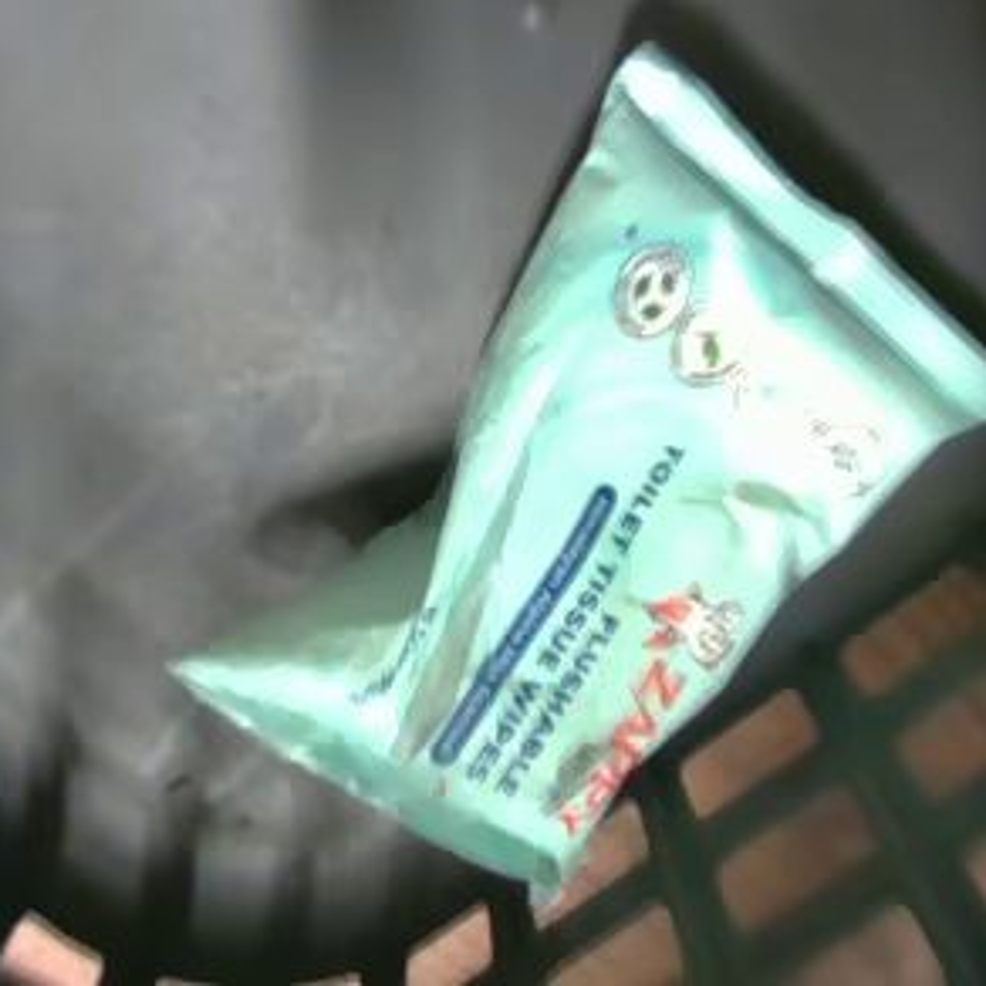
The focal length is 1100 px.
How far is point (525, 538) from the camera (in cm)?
17.4
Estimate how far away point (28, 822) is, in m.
0.211
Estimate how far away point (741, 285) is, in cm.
16.8
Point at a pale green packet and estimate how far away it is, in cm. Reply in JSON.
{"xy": [727, 379], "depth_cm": 16.9}
